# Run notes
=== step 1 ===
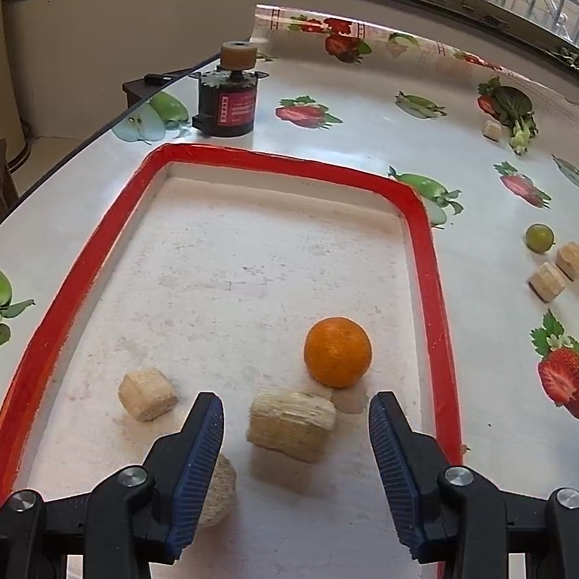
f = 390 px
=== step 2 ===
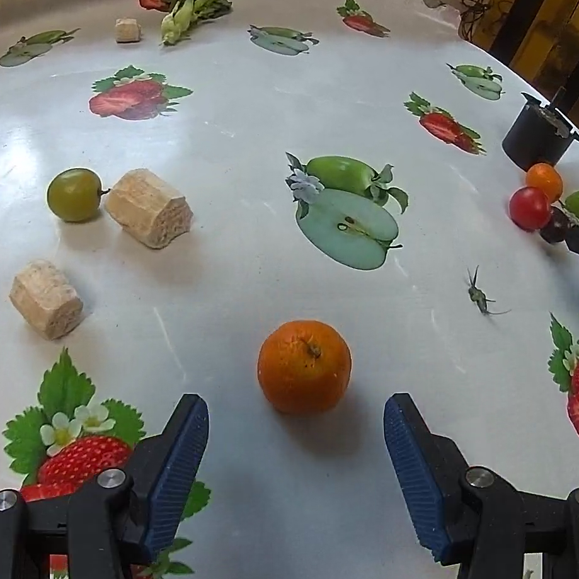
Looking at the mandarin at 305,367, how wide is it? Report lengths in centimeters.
The real width of the mandarin at 305,367 is roughly 3.3 centimetres.

